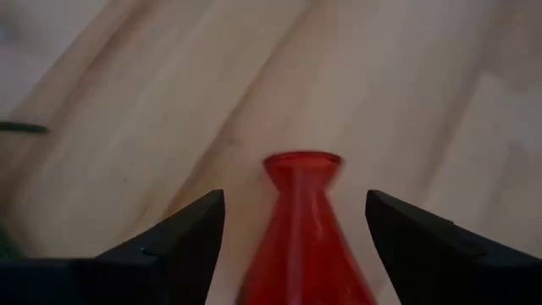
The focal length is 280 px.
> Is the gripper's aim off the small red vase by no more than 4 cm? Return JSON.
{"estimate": false}
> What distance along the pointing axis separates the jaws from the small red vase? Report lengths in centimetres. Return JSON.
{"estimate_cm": 3.2}
